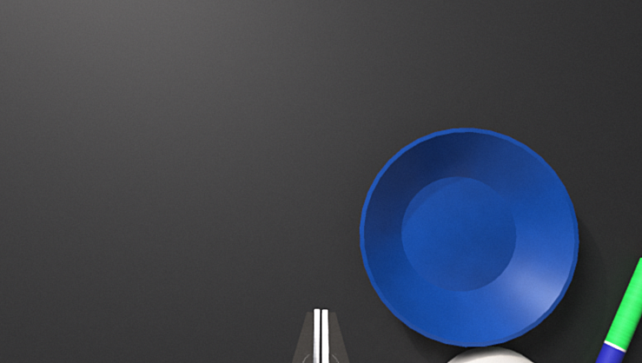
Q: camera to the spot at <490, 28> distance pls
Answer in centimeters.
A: 32.1 cm
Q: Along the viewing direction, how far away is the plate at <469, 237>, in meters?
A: 0.305 m
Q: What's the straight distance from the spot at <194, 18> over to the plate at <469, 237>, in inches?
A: 11.0 in
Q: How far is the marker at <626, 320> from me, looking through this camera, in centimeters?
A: 29.4 cm
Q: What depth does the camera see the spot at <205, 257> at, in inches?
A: 12.0 in
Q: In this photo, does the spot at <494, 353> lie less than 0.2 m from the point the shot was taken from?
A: Nope
